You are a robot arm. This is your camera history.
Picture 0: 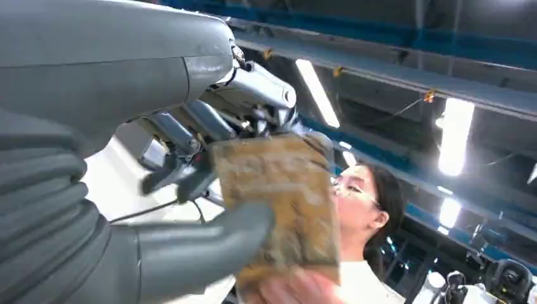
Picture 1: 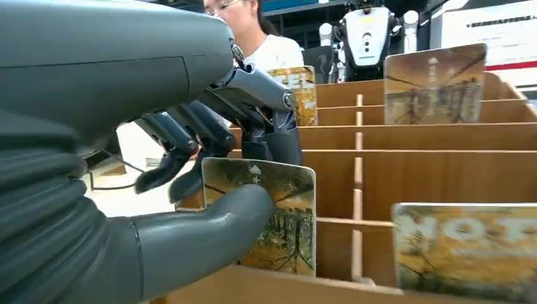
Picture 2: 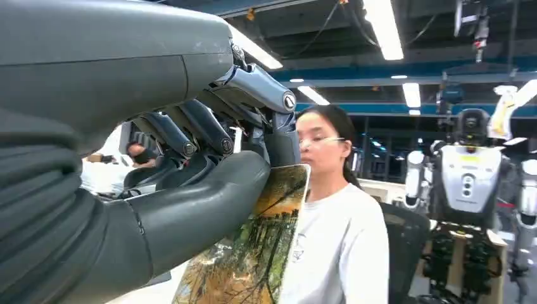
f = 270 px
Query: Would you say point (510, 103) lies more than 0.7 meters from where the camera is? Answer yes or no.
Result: yes
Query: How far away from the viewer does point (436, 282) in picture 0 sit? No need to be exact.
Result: 1.7 meters
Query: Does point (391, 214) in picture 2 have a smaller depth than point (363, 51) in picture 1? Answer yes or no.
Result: yes
